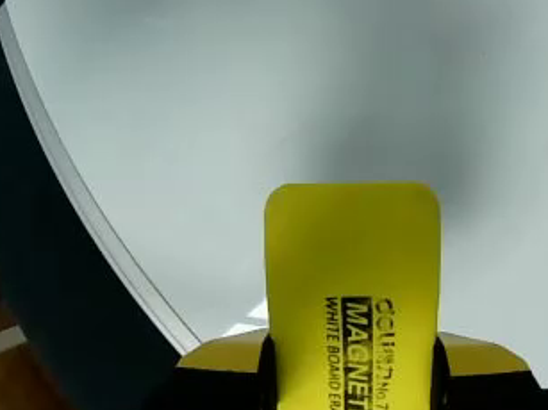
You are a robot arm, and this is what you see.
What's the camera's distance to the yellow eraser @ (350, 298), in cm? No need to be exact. Looks like 9 cm.
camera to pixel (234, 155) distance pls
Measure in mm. Estimated at 216 mm.
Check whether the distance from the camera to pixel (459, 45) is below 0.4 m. Yes
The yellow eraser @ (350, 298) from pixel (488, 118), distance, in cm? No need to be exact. It's about 16 cm.
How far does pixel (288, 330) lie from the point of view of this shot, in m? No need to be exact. It's roughly 0.10 m from the lens.
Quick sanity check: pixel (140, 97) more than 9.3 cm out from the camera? Yes
